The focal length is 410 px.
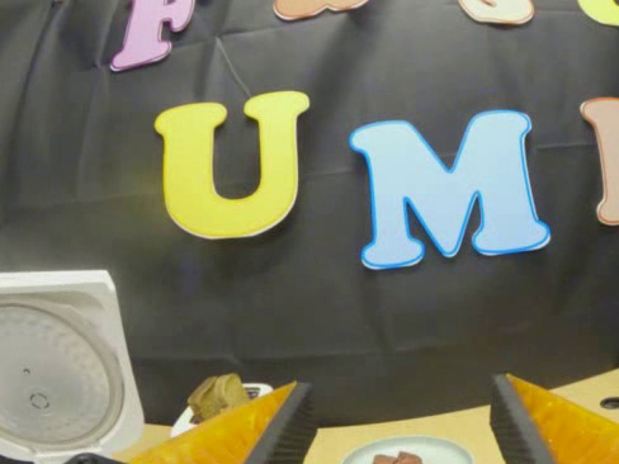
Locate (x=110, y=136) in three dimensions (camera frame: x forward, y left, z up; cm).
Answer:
(89.3, 50.2, 25.3)

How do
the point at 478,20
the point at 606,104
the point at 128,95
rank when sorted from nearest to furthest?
the point at 606,104, the point at 478,20, the point at 128,95

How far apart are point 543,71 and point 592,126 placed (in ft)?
0.625

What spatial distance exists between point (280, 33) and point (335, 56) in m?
0.162

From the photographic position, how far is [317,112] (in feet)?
2.727

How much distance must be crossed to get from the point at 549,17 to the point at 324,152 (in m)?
0.711

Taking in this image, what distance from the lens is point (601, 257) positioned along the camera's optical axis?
2.334 ft

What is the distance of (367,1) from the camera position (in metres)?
0.833

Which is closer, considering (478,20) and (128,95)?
(478,20)

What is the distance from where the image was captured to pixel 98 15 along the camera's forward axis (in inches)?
37.54

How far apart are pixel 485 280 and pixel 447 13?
28.45 inches

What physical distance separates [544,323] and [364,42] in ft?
2.715

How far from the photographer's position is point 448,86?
79.3cm

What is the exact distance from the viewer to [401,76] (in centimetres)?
80.9

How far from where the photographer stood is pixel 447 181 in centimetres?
77.1

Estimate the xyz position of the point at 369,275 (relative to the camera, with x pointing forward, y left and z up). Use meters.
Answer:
(0.799, -0.119, -0.100)

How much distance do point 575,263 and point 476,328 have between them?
0.903 feet

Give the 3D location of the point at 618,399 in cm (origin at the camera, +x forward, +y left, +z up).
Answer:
(57.7, -59.6, -40.9)

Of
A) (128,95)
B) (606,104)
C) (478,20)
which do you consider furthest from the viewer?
(128,95)

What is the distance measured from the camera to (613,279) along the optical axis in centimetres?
68.8

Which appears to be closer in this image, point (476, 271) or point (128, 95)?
point (476, 271)

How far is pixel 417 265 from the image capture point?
0.786m
